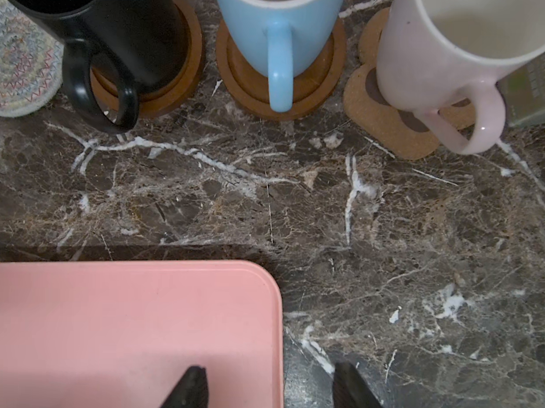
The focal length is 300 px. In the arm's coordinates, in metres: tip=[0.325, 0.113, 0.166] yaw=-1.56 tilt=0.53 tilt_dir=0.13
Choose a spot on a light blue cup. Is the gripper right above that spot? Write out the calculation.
Light blue cup: at (275, 33)
Going straight down, the gripper lands at: (279, 291)
Gap right in the image ≈ 0.002 m
Gap up in the image ≈ 0.140 m
Image right, in the arm's axes = (cos(yaw), sin(yaw)) = (cos(-1.56), sin(-1.56)) = (0.011, -1.000)
Image up, in the arm's axes = (-sin(yaw), cos(yaw)) = (1.000, 0.011)
Move = gap right · image right + gap up · image up = 0.002 · (0.011, -1.000) + 0.140 · (1.000, 0.011) = (0.140, 0.000) m
Target = tip + move = (0.325, 0.113) + (0.140, 0.000) = (0.465, 0.113) m
Distance to move = √(0.140² + 0.000²) = 0.140 m
Lined up (within 0.02 m)? 0.140 ≥ 0.02, so no
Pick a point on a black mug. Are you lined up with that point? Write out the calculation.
Black mug: at (140, 47)
Going straight down, the gripper lands at: (279, 291)
Gap right in the image ≈ -0.091 m
Gap up in the image ≈ 0.162 m
Image right, in the arm's axes = (cos(yaw), sin(yaw)) = (cos(-1.56), sin(-1.56)) = (0.011, -1.000)
Image up, in the arm's axes = (-sin(yaw), cos(yaw)) = (1.000, 0.011)
Move = gap right · image right + gap up · image up = -0.091 · (0.011, -1.000) + 0.162 · (1.000, 0.011) = (0.161, 0.093) m
Target = tip + move = (0.325, 0.113) + (0.161, 0.093) = (0.486, 0.206) m
Distance to move = √(0.161² + 0.093²) = 0.186 m
Lined up (within 0.02 m)? 0.186 ≥ 0.02, so no
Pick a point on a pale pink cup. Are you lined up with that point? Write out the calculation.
Pale pink cup: at (521, 0)
Going straight down, the gripper lands at: (279, 291)
Gap right in the image ≈ 0.138 m
Gap up in the image ≈ 0.165 m
Image right, in the arm's axes = (cos(yaw), sin(yaw)) = (cos(-1.56), sin(-1.56)) = (0.011, -1.000)
Image up, in the arm's axes = (-sin(yaw), cos(yaw)) = (1.000, 0.011)
Move = gap right · image right + gap up · image up = 0.138 · (0.011, -1.000) + 0.165 · (1.000, 0.011) = (0.167, -0.136) m
Target = tip + move = (0.325, 0.113) + (0.167, -0.136) = (0.492, -0.023) m
Distance to move = √(0.167² + (-0.136)²) = 0.215 m
Lined up (within 0.02 m)? 0.215 ≥ 0.02, so no
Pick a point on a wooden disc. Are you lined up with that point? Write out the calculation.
Wooden disc: at (246, 84)
Going straight down, the gripper lands at: (279, 291)
Gap right in the image ≈ -0.026 m
Gap up in the image ≈ 0.159 m
Image right, in the arm's axes = (cos(yaw), sin(yaw)) = (cos(-1.56), sin(-1.56)) = (0.011, -1.000)
Image up, in the arm's axes = (-sin(yaw), cos(yaw)) = (1.000, 0.011)
Move = gap right · image right + gap up · image up = -0.026 · (0.011, -1.000) + 0.159 · (1.000, 0.011) = (0.159, 0.028) m
Target = tip + move = (0.325, 0.113) + (0.159, 0.028) = (0.484, 0.141) m
Distance to move = √(0.159² + 0.028²) = 0.161 m
Lined up (within 0.02 m)? 0.161 ≥ 0.02, so no
